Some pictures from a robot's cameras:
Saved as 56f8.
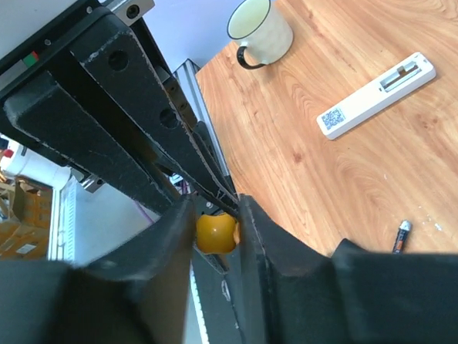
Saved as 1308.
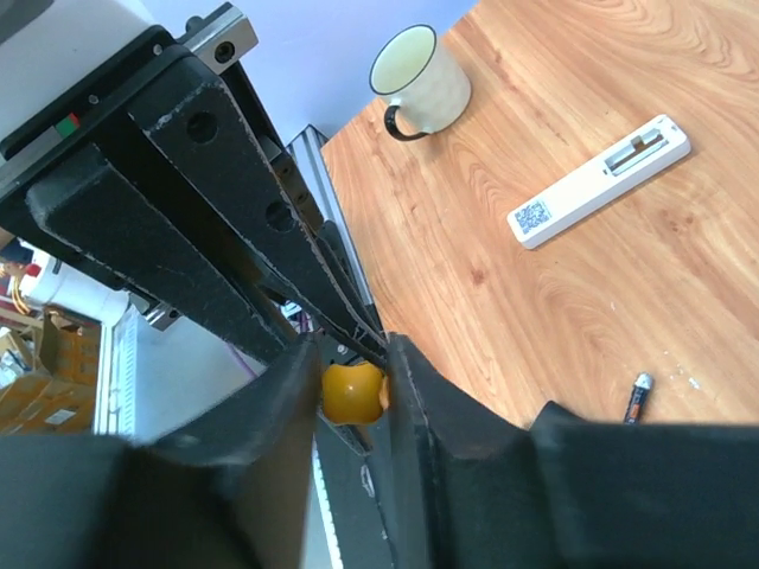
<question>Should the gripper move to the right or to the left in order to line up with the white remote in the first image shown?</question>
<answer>right</answer>
